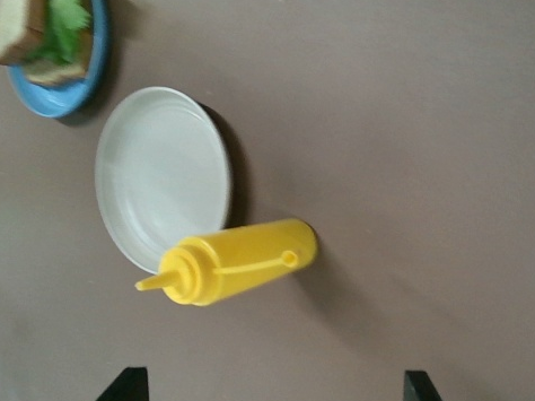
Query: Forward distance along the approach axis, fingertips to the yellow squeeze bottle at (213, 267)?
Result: Around 4.8 in to go.
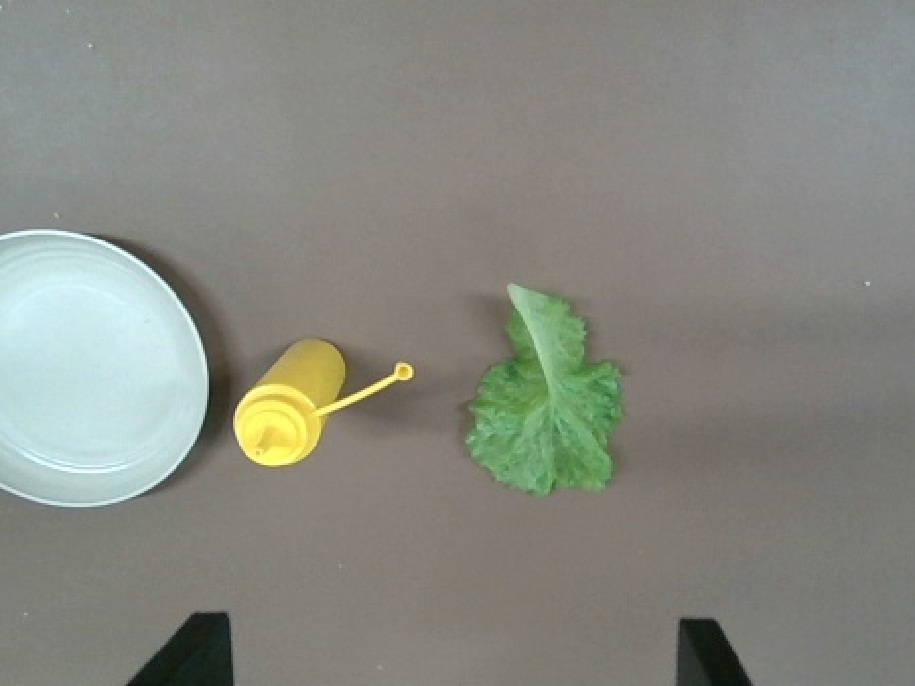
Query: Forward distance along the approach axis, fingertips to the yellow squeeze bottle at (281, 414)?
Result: Around 9.9 in to go.
